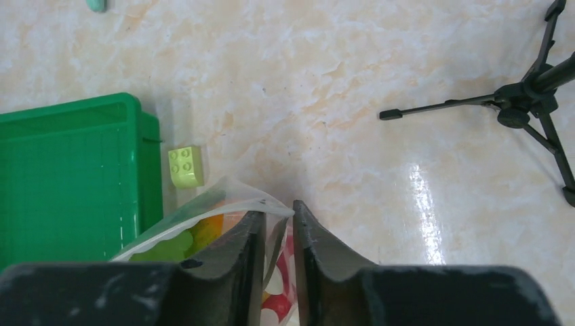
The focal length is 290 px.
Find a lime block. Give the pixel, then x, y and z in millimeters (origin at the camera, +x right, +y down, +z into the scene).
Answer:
(185,166), at (-121, 2, 346)

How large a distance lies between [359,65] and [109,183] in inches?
13.84

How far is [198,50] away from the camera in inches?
14.79

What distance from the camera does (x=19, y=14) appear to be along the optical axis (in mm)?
450

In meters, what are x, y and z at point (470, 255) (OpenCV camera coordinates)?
(0.184, 0.090, 0.292)

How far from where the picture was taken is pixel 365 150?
0.32 metres

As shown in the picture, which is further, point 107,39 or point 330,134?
point 107,39

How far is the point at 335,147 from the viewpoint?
0.33m

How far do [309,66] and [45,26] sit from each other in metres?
0.41

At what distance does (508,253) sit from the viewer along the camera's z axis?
285 mm

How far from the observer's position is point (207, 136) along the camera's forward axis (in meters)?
0.36

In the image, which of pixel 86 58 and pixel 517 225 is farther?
pixel 86 58

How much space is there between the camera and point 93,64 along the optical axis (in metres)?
0.41

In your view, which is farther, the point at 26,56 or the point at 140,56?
the point at 26,56

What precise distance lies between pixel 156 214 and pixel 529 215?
0.40m

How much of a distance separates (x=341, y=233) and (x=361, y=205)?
0.123ft

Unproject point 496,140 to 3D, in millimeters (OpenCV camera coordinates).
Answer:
(211, -24, 294)

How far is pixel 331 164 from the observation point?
0.33 m
